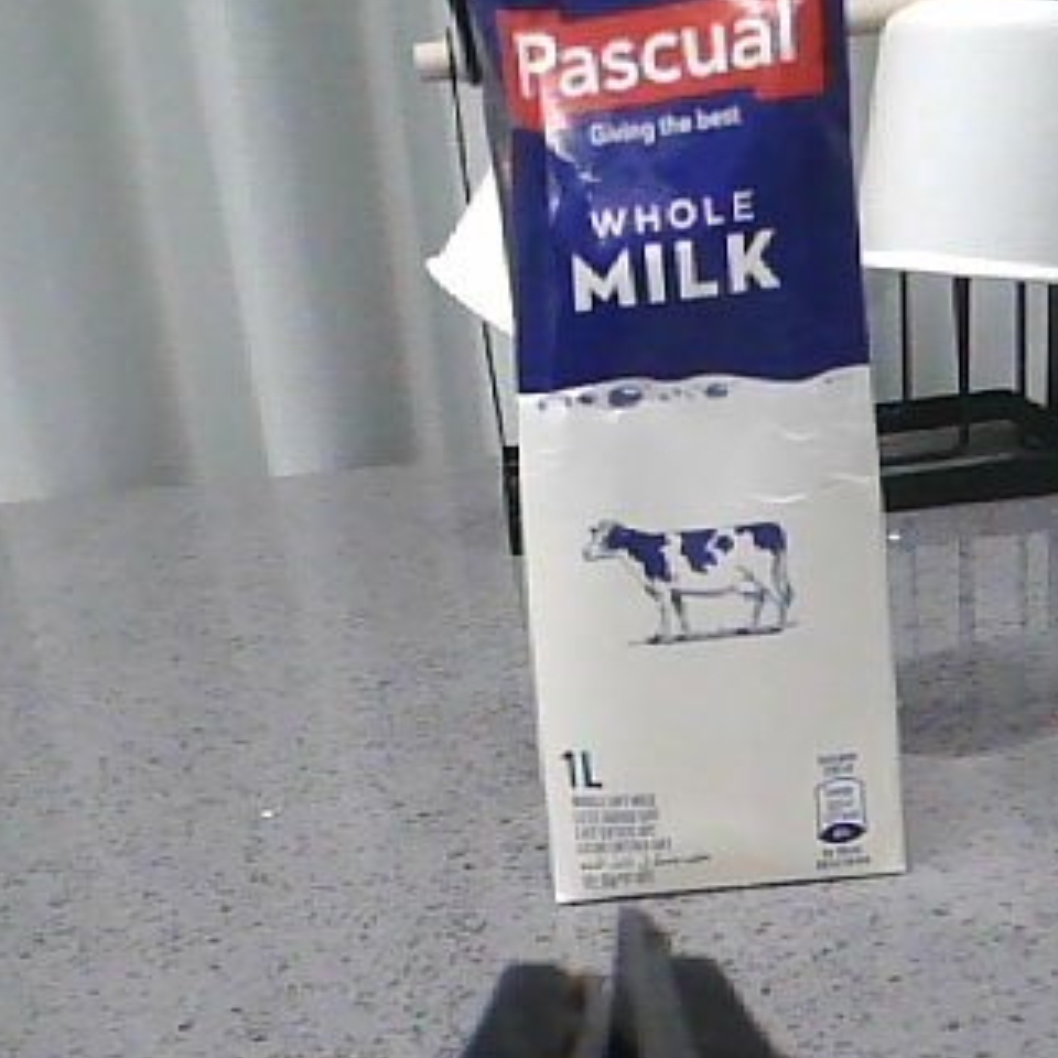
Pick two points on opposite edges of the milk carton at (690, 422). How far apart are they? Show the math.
True size: about 6.5 cm
Opposite edges: (519, 437), (871, 408)
Size in pixels = sqrt((871 - 519)^2 + (437 - 408)^2) = 353 px
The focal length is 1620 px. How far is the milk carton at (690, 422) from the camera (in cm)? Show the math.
Distance from the camera = focal length * true size / size in pixels = 1620 * 6.5 / 353 = 29.8 cm
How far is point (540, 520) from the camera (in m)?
0.306
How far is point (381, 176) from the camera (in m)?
0.751
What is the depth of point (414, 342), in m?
0.778
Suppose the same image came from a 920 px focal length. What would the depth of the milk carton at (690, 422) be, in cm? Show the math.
Distance from the camera = focal length * true size / size in pixels = 920 * 6.5 / 353 = 16.9 cm
